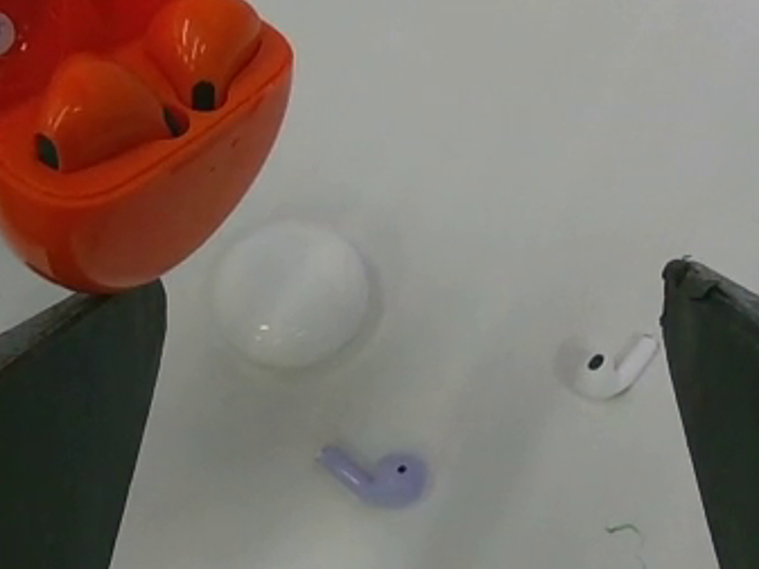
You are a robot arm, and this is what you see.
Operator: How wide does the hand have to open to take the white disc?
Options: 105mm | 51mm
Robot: 51mm
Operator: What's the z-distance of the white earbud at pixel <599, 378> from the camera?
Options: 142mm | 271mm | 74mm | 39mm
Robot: 271mm
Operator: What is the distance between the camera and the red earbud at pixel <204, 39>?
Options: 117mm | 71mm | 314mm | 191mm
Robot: 117mm
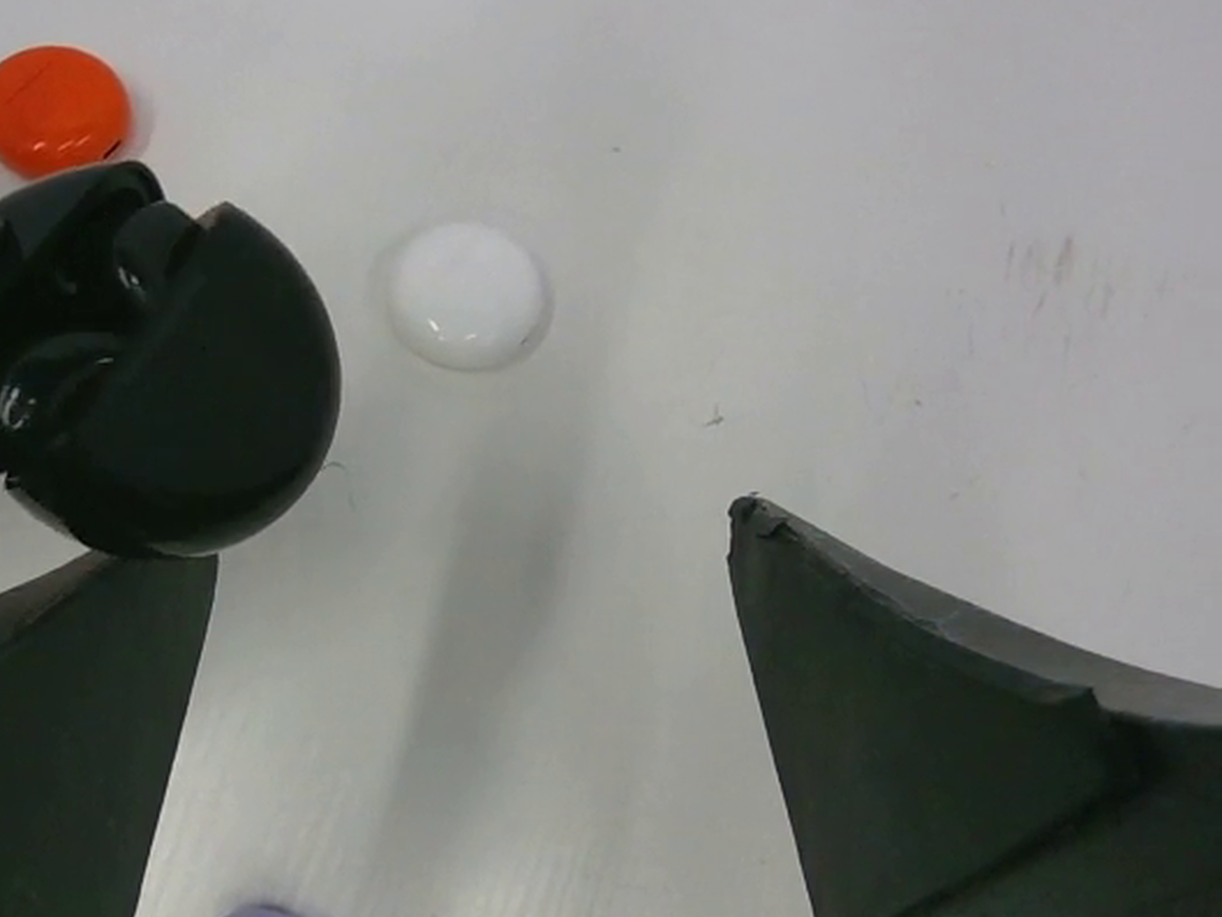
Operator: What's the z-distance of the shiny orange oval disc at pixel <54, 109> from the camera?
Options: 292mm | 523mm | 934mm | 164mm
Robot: 292mm
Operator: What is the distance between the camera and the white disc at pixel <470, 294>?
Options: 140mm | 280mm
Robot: 280mm
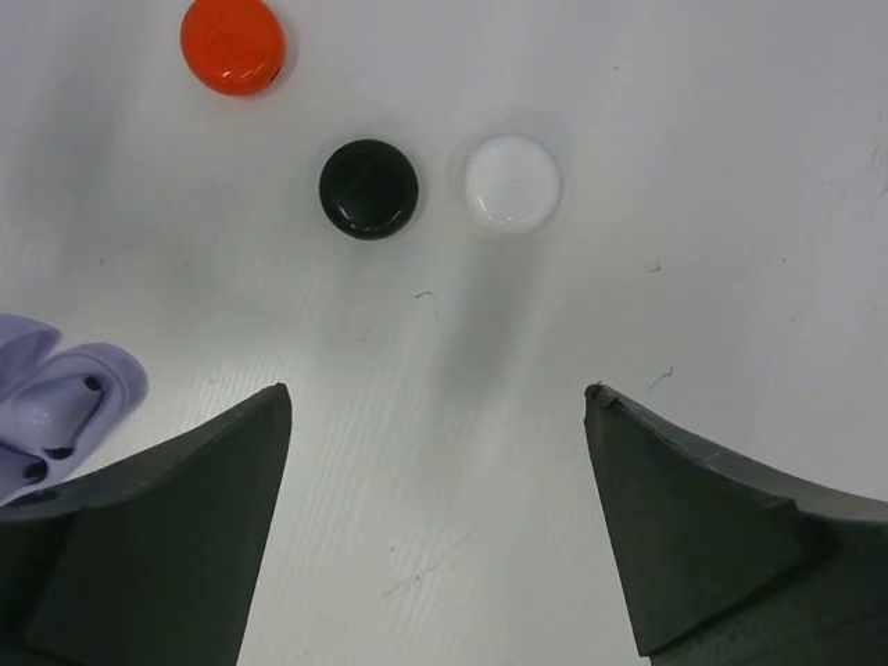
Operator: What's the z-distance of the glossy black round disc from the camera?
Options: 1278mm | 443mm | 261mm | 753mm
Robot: 261mm
